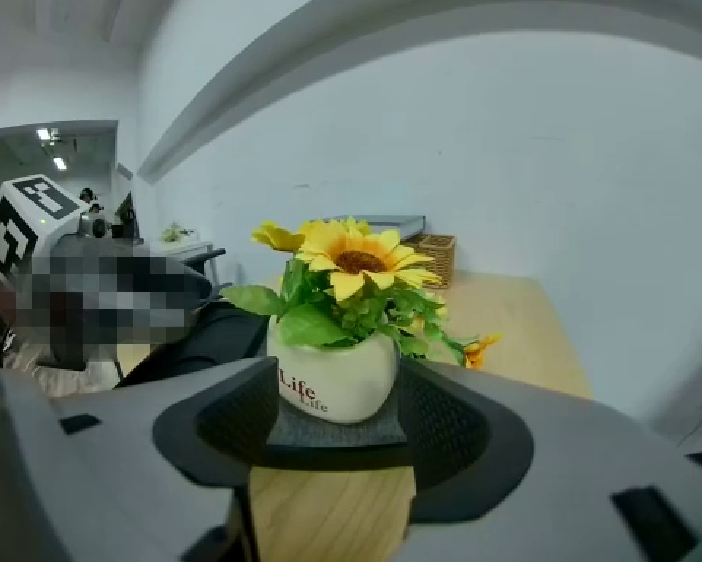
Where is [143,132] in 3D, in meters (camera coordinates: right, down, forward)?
(-1.811, -1.240, 1.168)

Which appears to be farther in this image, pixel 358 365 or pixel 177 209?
pixel 177 209

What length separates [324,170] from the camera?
0.633 metres

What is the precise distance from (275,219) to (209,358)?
701 mm

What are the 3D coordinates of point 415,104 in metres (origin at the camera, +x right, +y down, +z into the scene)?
(0.170, -0.434, 0.437)

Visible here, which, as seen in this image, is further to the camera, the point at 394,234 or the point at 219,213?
the point at 219,213

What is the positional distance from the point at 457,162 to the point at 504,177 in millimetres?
113

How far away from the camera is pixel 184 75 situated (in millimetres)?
643

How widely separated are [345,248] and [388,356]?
0.297 ft

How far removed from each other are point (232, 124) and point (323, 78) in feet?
1.777

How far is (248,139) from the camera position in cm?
75.5

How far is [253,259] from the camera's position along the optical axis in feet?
3.247

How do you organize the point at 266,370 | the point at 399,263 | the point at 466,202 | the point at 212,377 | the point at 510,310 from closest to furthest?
the point at 212,377, the point at 266,370, the point at 399,263, the point at 510,310, the point at 466,202

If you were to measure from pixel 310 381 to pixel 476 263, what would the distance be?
1.640ft

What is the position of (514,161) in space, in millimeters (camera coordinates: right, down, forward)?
(370, -251, 385)

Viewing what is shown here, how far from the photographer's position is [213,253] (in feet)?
3.046

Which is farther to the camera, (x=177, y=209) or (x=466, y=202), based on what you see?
(x=177, y=209)

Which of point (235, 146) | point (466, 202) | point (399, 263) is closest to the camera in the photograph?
point (399, 263)

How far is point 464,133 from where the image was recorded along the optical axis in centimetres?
41.4

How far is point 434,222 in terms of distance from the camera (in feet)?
1.735

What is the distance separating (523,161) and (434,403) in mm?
550

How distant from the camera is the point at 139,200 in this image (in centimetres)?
163.1

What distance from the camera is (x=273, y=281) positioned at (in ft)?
1.732
